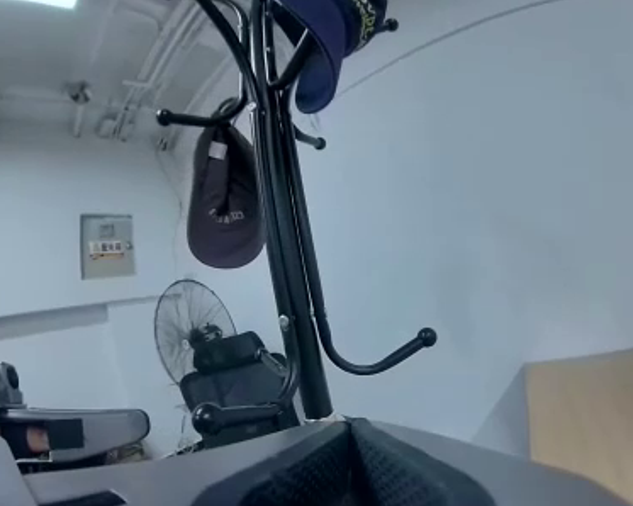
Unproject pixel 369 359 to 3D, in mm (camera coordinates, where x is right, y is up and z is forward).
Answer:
(254, -521, 1179)

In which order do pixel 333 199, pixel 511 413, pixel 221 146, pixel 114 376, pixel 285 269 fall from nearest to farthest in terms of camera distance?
pixel 285 269 → pixel 221 146 → pixel 511 413 → pixel 333 199 → pixel 114 376

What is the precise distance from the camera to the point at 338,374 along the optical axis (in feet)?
4.253

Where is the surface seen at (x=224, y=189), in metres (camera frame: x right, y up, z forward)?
(-0.178, 0.125, 0.497)

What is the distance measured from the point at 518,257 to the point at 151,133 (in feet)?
10.564

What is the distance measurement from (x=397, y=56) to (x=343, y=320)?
4.449 feet

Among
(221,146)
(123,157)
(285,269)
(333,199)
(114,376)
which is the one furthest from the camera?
(123,157)

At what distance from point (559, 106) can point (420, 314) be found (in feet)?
3.330

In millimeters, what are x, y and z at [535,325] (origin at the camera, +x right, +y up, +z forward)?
(791, -240, 717)

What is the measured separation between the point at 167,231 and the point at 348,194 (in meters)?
2.008

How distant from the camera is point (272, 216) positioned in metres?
0.281

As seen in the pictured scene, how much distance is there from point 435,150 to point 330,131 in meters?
0.601

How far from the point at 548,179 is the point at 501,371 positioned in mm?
751

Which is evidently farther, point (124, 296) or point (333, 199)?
point (124, 296)

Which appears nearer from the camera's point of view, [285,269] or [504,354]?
[285,269]

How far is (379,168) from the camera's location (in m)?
1.176

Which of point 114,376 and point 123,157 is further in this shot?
point 123,157

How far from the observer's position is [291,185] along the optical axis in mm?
291

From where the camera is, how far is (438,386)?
943 mm

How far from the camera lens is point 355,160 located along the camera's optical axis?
1263mm

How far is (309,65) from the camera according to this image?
252 millimetres

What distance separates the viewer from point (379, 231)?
1166 mm

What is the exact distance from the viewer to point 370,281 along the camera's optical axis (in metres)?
1.185
